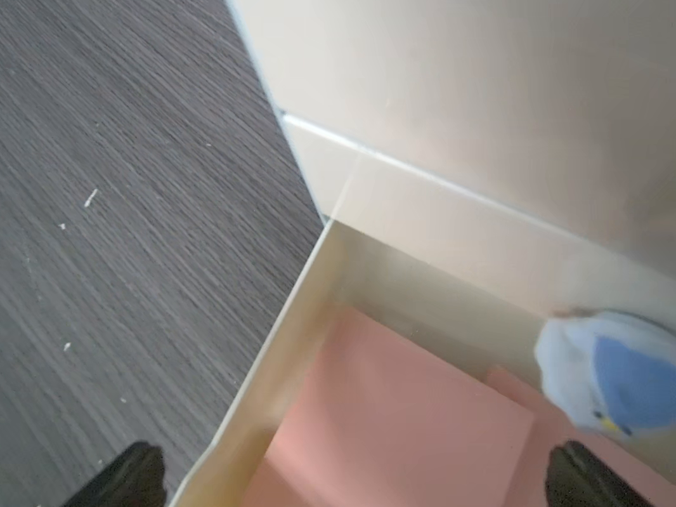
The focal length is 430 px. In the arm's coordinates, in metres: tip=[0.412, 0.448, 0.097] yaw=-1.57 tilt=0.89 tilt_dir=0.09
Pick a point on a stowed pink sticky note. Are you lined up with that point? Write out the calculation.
Stowed pink sticky note: at (383, 478)
Spot straight below the gripper: (382, 449)
Offset right in the image: about 0.000 m
Offset up in the image: about -0.008 m
Image right, in the arm's axes = (cos(yaw), sin(yaw)) = (cos(-1.57), sin(-1.57)) = (0.001, -1.000)
Image up, in the arm's axes = (-sin(yaw), cos(yaw)) = (1.000, 0.001)
Move = offset right * image right + offset up * image up = 0.000 * (0.001, -1.000) + (-0.008) * (1.000, 0.001) = (-0.008, 0.000) m
New position = tip + move = (0.412, 0.448) + (-0.008, 0.000) = (0.404, 0.448) m
Distance to move = sqrt((-0.008)^2 + 0.000^2) = 0.008 m
Lined up (within 0.02 m)? 0.008 < 0.02, so yes
